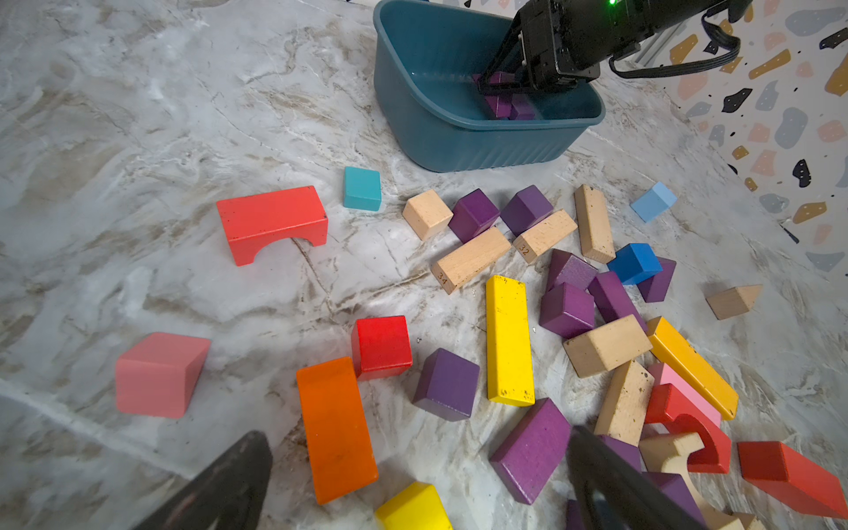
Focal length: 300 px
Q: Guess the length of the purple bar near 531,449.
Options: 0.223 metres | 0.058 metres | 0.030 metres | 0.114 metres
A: 0.058 metres
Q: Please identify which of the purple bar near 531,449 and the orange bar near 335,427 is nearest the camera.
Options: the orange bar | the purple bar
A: the orange bar
